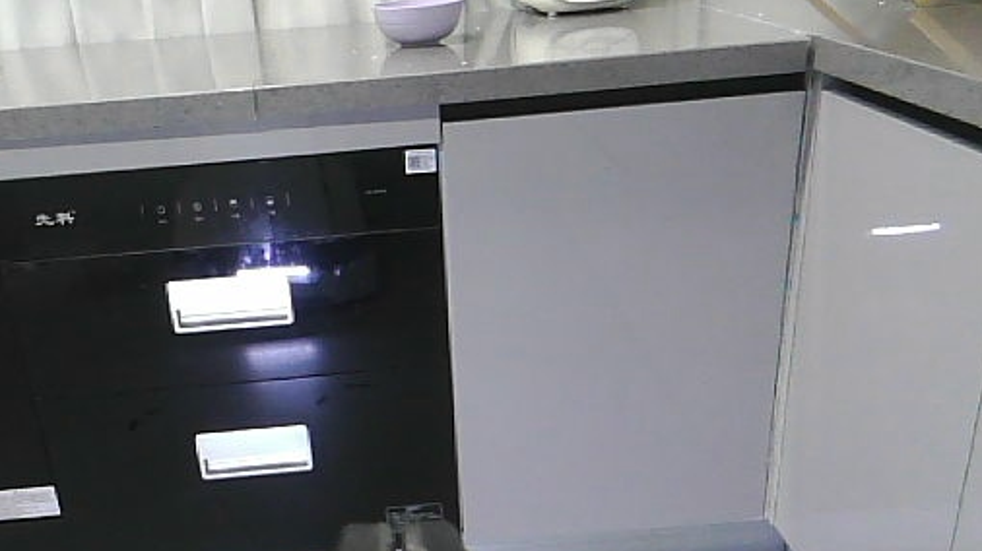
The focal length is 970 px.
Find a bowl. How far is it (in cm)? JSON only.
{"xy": [422, 20], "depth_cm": 140.8}
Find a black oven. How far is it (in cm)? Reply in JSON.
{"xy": [119, 373], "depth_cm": 134.1}
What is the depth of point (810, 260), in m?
1.28
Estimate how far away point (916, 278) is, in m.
1.01
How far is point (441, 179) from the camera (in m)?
1.24
